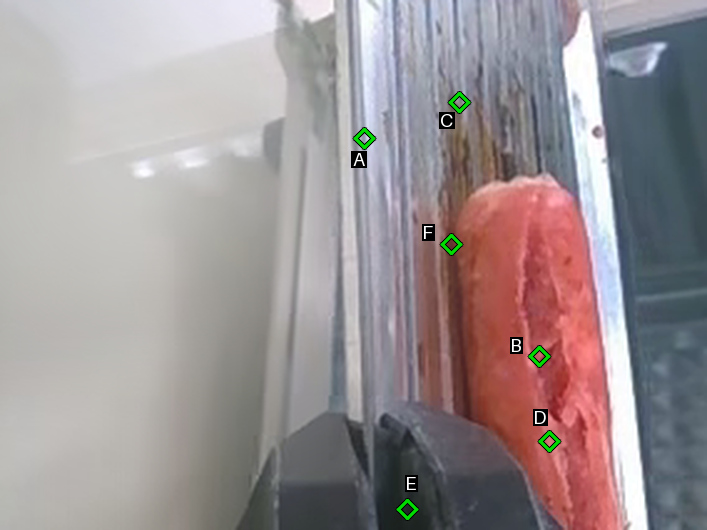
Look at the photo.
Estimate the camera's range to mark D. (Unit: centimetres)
11.3

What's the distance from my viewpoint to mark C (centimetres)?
14.8

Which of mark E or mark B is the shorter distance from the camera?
mark E

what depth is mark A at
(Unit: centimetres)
10.9

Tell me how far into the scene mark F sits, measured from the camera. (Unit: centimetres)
13.0

